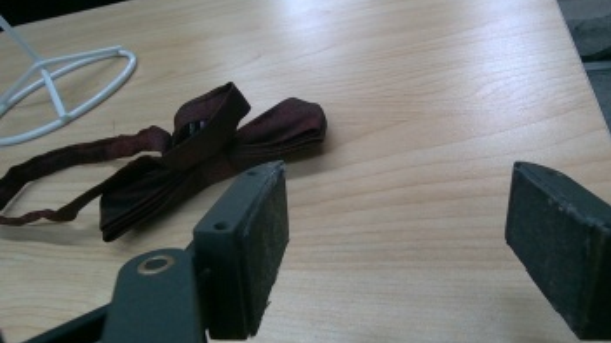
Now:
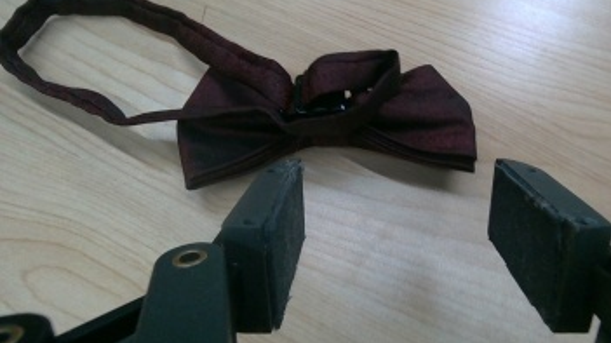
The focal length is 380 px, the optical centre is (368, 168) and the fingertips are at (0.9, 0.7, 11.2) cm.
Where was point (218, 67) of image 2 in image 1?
[126, 153]
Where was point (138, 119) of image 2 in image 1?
[72, 208]
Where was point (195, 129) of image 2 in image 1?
[114, 199]
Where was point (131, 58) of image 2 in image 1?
[79, 186]
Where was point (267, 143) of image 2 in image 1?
[163, 186]
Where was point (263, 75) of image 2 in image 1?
[147, 138]
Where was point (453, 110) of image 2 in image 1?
[303, 110]
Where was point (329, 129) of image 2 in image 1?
[199, 152]
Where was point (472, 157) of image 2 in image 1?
[320, 131]
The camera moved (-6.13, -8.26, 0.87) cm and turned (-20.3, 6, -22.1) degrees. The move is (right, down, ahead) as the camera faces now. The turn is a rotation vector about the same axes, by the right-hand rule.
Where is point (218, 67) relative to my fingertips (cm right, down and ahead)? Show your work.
Match in image 1: (126, 153)
Lens distortion: small
Corrected for the turn = (126, 153) rotated by (20.3, -6, 22.1) degrees = (86, -118)
Shift in y = -118 - 67 = -185 px
Pixels from centre = -118 - 168 = -286 px
Depth = (focal length * move down - pixels from centre * move ahead) / shift = (380 * (-8.26) - (-286) * 0.87) / (-185) = (-3138.8 - (-248.82)) / (-185) = -2889.98 / (-185) = 15.6 cm
Right of the camera = (x - centre x) * depth / focal length = (218 - 368) * 15.6 / 380 = -6.2 cm
Down from the camera = (y - centre y) * depth / focal length = (67 - 168) * 15.6 / 380 = -4.1 cm
From the fingertips = (right, down, depth) - fingertips = (-6.2, -4.1, 15.6) - (0.9, 0.7, 11.2) = (-7.1, -4.8, 4.4) cm
Between the fingers? no
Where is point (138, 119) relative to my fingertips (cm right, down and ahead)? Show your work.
Match in image 1: (72, 208)
Lens distortion: small
Corrected for the turn = (72, 208) rotated by (20.3, -6, 22.1) degrees = (9, -76)
Shift in y = -76 - 119 = -195 px
Pixels from centre = -76 - 168 = -244 px
Depth = (focal length * move down - pixels from centre * move ahead) / shift = (380 * (-8.26) - (-244) * 0.87) / (-195) = (-3138.8 - (-212.28)) / (-195) = -2926.52 / (-195) = 15.0 cm
Right of the camera = (x - centre x) * depth / focal length = (138 - 368) * 15.0 / 380 = -9.1 cm
Down from the camera = (y - centre y) * depth / focal length = (119 - 168) * 15.0 / 380 = -1.9 cm
From the fingertips = (right, down, depth) - fingertips = (-9.1, -1.9, 15.0) - (0.9, 0.7, 11.2) = (-10.0, -2.6, 3.8) cm
Between the fingers? no
